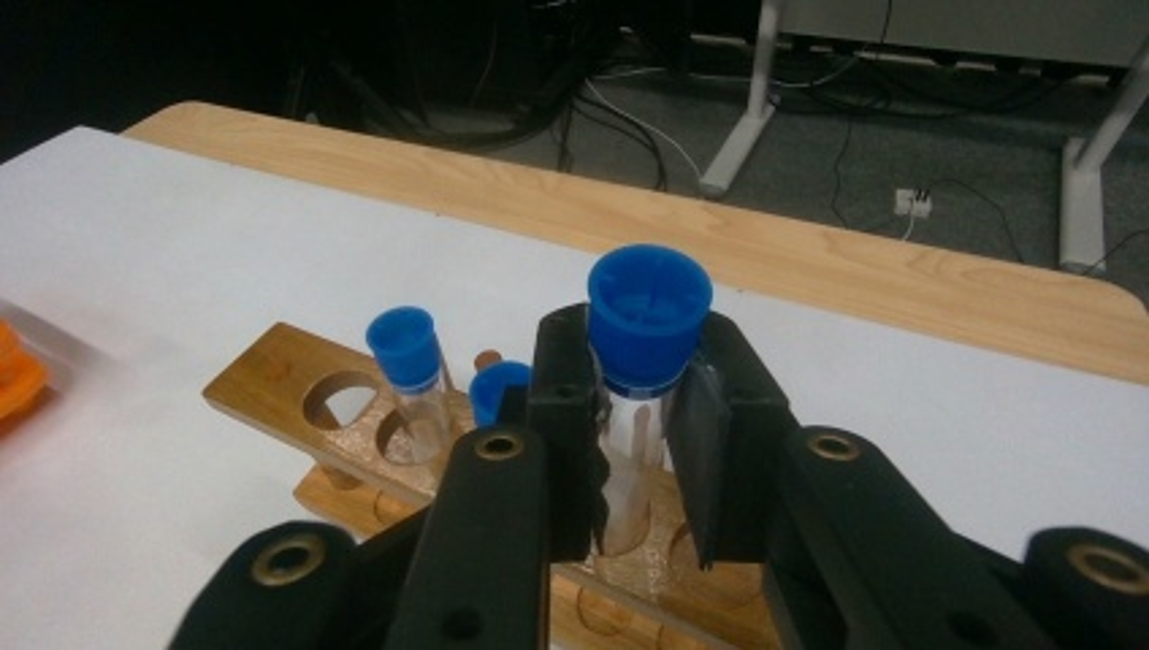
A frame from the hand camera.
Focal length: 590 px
Q1. Grasp planning: width of the blue cap located at (x=649, y=285)?
A1. 1.3 centimeters

Q2. Longest side of the blue cap located at (x=649, y=285) — how long?
A2. 1.9 centimeters

